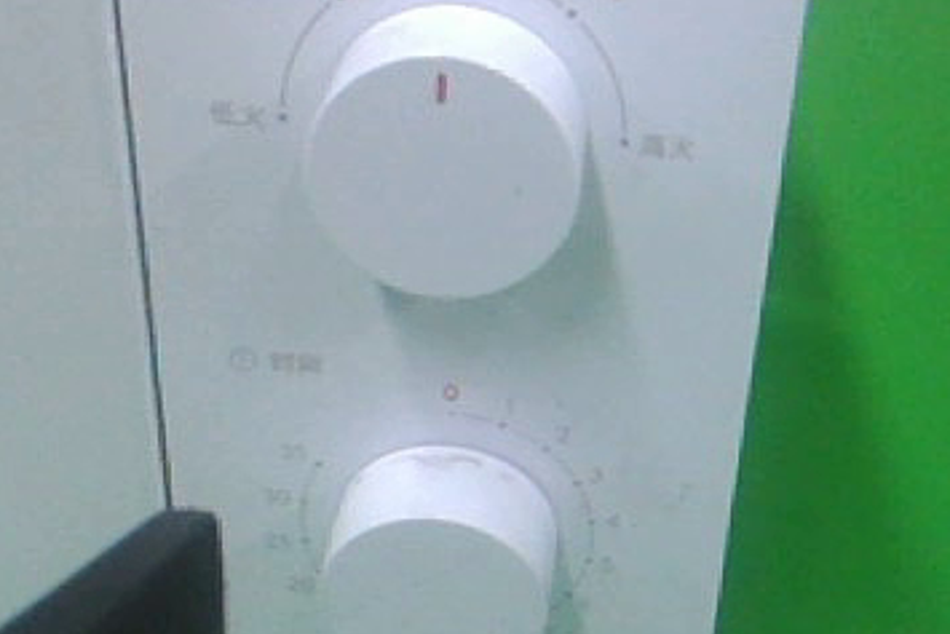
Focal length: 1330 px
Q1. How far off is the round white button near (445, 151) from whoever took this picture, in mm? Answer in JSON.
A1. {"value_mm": 172}

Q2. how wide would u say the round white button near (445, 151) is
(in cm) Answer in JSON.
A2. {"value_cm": 3.5}

